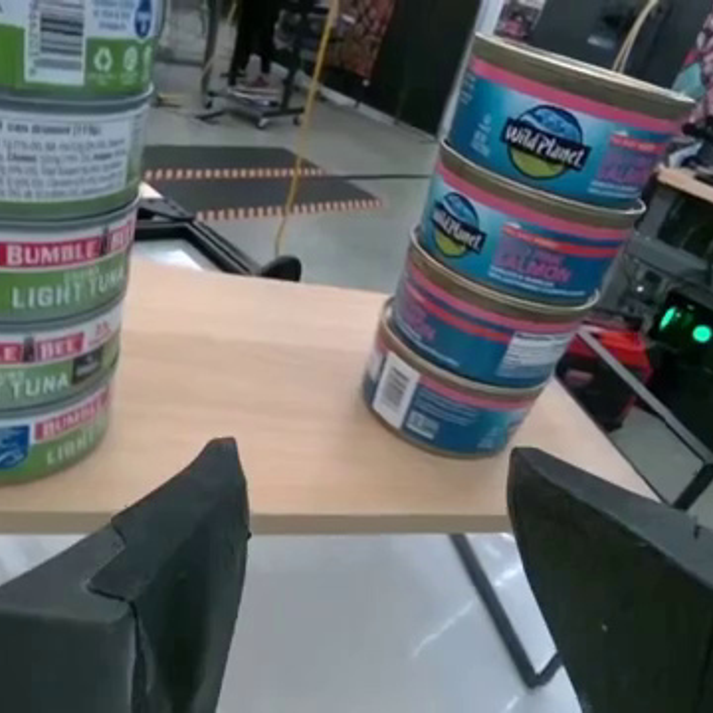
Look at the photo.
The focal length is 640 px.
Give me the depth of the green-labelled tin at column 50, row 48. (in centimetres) 14.0 centimetres
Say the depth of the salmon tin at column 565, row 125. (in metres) 0.217 metres
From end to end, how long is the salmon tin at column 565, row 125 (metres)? 0.074 metres
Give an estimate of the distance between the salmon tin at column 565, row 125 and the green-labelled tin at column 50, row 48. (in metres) 0.162 metres
